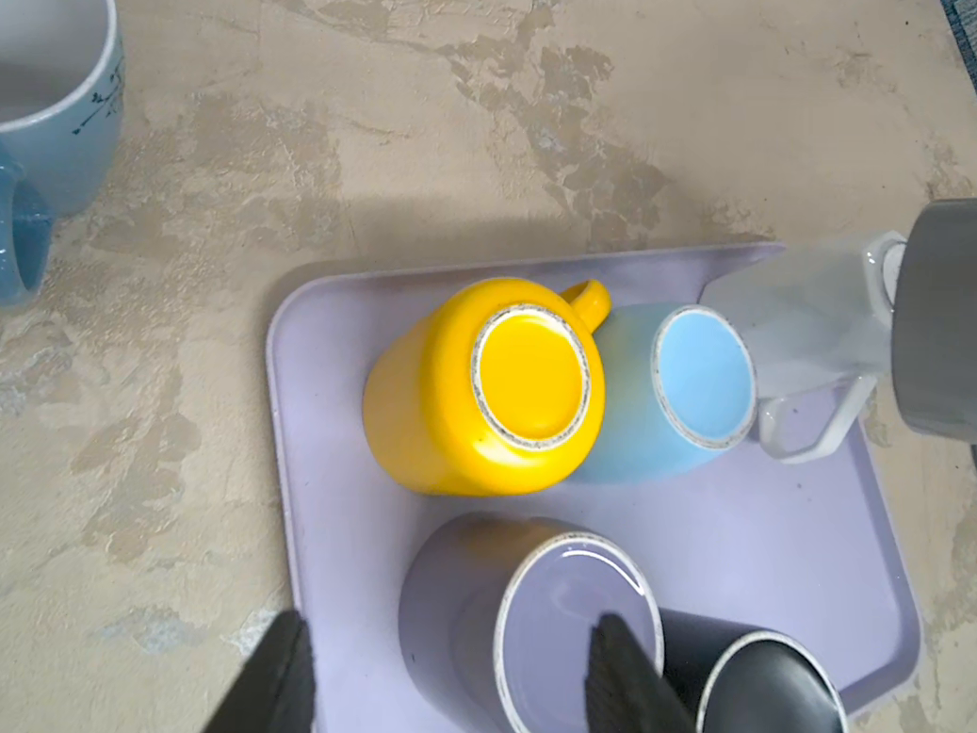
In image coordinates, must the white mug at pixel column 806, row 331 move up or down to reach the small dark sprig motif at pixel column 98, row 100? Up
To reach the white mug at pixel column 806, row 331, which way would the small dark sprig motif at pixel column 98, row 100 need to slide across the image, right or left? Right
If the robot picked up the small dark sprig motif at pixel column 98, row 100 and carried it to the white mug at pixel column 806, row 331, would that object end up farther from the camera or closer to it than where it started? Farther
